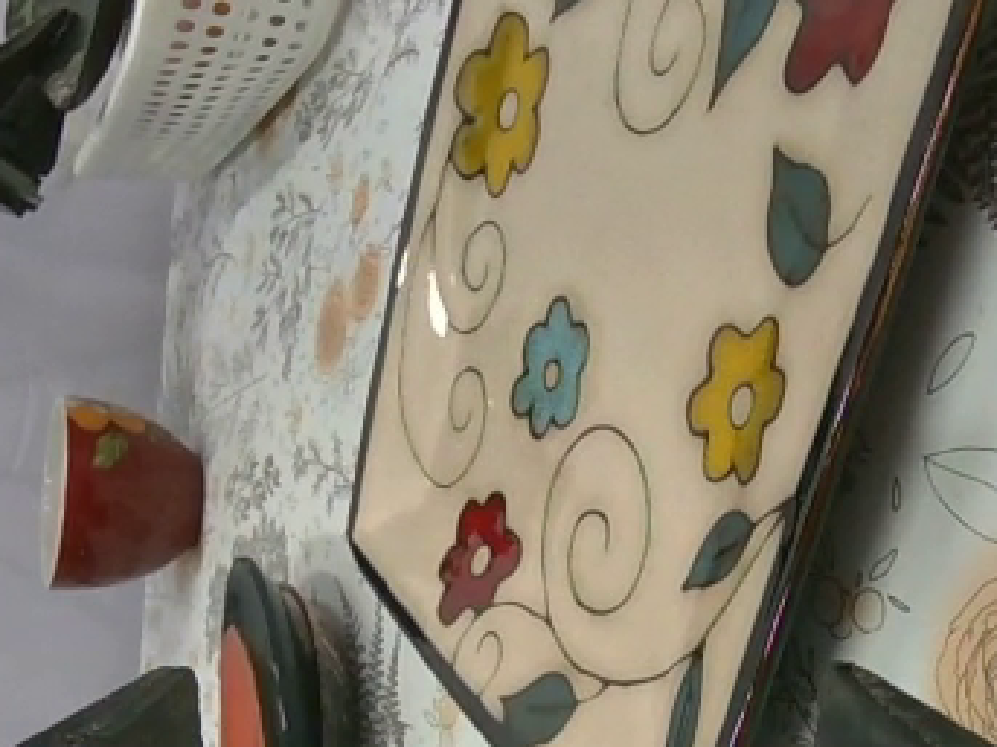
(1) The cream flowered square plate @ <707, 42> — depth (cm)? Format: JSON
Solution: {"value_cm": 24.3}
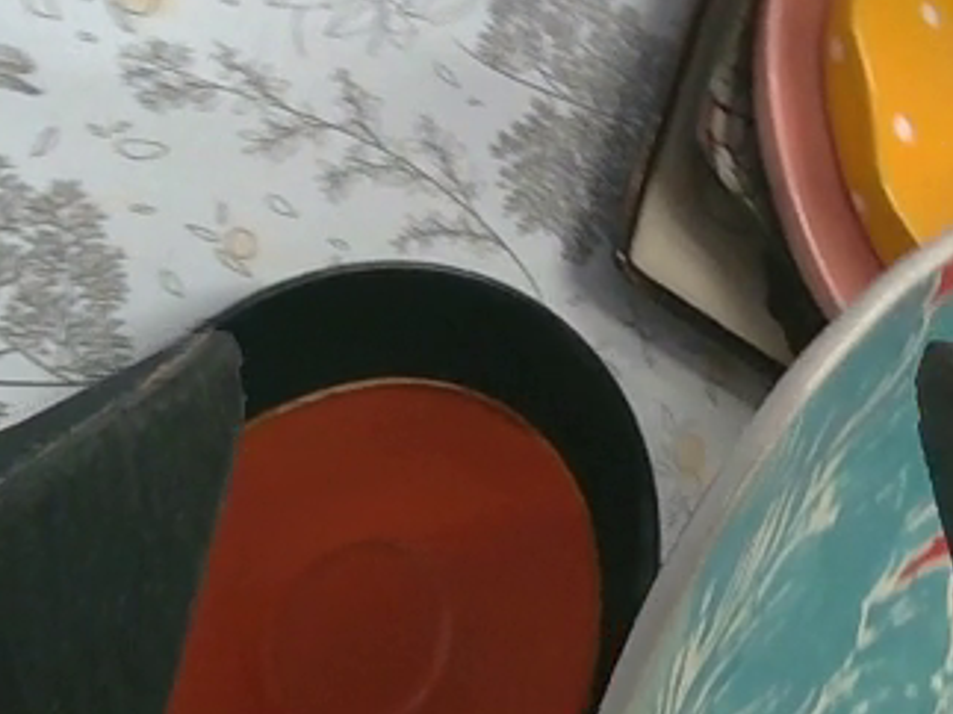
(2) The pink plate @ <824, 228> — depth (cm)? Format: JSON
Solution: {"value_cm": 33.9}
